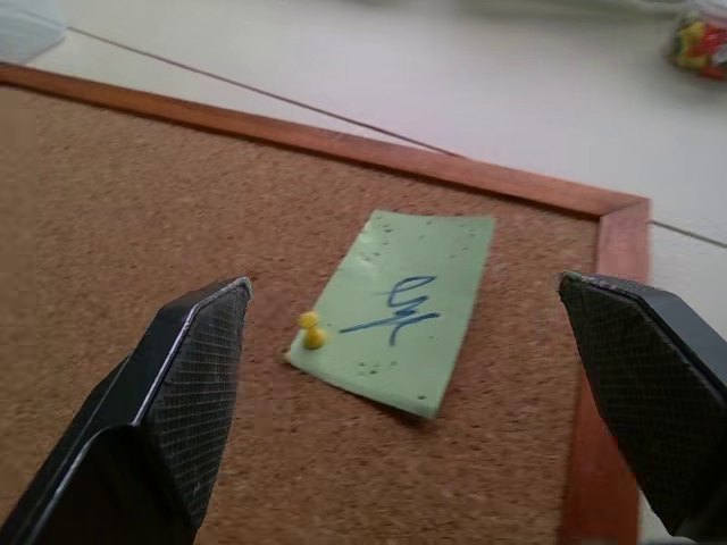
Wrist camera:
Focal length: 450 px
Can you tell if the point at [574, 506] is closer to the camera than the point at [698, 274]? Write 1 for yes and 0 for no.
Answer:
1
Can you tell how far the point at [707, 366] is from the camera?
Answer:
Approximately 60 millimeters
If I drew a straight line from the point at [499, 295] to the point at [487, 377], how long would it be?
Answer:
Approximately 33 millimeters
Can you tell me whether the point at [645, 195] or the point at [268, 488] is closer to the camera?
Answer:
The point at [268, 488]
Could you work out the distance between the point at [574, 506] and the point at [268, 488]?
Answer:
Approximately 82 millimeters
